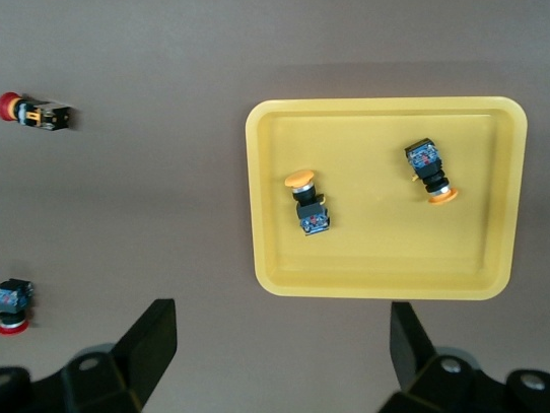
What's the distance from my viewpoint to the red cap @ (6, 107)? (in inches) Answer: 19.8 in
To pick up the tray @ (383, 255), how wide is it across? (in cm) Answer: 33.6 cm
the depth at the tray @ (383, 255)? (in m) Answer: 0.542 m
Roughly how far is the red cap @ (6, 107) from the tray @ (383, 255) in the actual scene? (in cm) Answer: 53.2 cm
